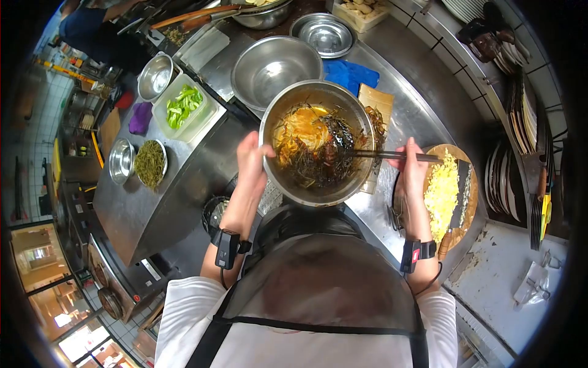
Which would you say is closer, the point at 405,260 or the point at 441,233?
the point at 405,260

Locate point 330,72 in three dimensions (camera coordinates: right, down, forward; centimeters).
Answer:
(14.0, -36.1, 54.7)

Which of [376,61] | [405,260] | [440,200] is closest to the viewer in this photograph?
[405,260]

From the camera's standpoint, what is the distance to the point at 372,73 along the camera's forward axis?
532 mm

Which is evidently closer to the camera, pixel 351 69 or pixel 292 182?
pixel 292 182

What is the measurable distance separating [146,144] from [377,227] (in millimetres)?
877

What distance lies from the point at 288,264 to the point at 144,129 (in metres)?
0.793

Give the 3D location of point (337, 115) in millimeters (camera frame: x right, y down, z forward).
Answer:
(124, -166, 449)

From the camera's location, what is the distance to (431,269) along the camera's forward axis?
26.9cm

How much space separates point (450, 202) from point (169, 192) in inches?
39.44

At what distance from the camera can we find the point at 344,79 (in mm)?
525

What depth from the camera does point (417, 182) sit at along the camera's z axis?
30.0 cm

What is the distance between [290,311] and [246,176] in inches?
9.04

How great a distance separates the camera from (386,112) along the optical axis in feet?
1.704

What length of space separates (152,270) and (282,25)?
184.4cm

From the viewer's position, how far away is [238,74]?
51.1 centimetres

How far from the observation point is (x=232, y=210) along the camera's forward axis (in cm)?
33.1

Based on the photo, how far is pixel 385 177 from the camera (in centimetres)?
56.7

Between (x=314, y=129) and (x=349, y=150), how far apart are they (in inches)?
4.14

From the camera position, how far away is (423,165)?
29.9 centimetres

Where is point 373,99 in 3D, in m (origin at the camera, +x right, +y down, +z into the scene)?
(0.271, -0.262, 0.523)

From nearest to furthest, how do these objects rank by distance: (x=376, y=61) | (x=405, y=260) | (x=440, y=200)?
(x=405, y=260) < (x=440, y=200) < (x=376, y=61)
